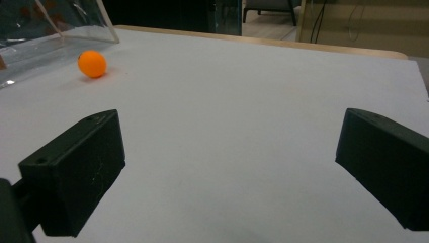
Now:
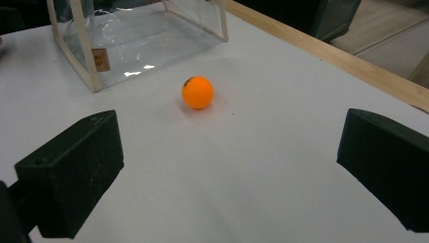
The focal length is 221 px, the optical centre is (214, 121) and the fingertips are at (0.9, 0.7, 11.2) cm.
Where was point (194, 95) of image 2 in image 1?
[87, 63]
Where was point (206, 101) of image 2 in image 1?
[101, 69]
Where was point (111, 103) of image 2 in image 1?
[13, 93]
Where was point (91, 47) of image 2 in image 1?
out of view
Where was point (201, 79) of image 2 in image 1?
[93, 53]
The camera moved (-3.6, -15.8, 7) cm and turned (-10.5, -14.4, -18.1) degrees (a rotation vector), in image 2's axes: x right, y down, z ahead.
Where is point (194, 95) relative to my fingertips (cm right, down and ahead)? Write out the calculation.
Match in image 1: (87, 63)
Lens distortion: small
Without the rotation = (87, 63) rotated by (10.5, 14.4, 18.1) degrees = (174, -3)
Parallax in y = -3 - 95 = -98 px
Pixels from centre = -3 - 121 = -124 px
Depth = (focal length * move down - pixels from centre * move ahead) / parallax = (221 * (-15.8) - (-124) * 7) / (-98) = (-3491.8 - (-868)) / (-98) = -2623.8 / (-98) = 26.8 cm
Right of the camera = (x - centre x) * depth / focal length = (194 - 214) * 26.8 / 221 = -2.4 cm
Down from the camera = (y - centre y) * depth / focal length = (95 - 121) * 26.8 / 221 = -3.2 cm
Offset = (right, down, depth) - fingertips = (-2.4, -3.2, 26.8) - (0.9, 0.7, 11.2) = (-3.3, -3.9, 15.6) cm
If I closed now, would that point be between the fingertips? no
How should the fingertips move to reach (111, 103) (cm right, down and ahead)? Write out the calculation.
Match in image 1: (13, 93)
Lens distortion: small
Without the rotation = (13, 93) rotated by (10.5, 14.4, 18.1) degrees = (110, 11)
Parallax in y = 11 - 103 = -92 px
Pixels from centre = 11 - 121 = -110 px
Depth = (focal length * move down - pixels from centre * move ahead) / parallax = (221 * (-15.8) - (-110) * 7) / (-92) = (-3491.8 - (-770)) / (-92) = -2721.8 / (-92) = 29.6 cm
Right of the camera = (x - centre x) * depth / focal length = (111 - 214) * 29.6 / 221 = -13.8 cm
Down from the camera = (y - centre y) * depth / focal length = (103 - 121) * 29.6 / 221 = -2.4 cm
Offset = (right, down, depth) - fingertips = (-13.8, -2.4, 29.6) - (0.9, 0.7, 11.2) = (-14.7, -3.1, 18.4) cm
If I closed now, would that point be between the fingertips? no
